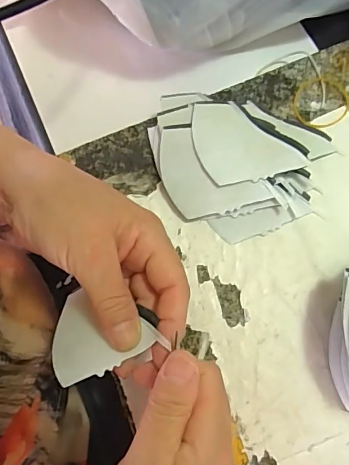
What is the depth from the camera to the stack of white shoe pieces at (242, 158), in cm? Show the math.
Edges: (149, 142), (313, 210)
True size parallel to the image plane: about 13.7 cm
Apparent size = sqrt((313 - 149)^2 + (210 - 142)^2) = 178 px
Focal length: about 410 px
Depth = focal length * true size / apparent size = 410 * 13.7 / 178 = 31.6 cm
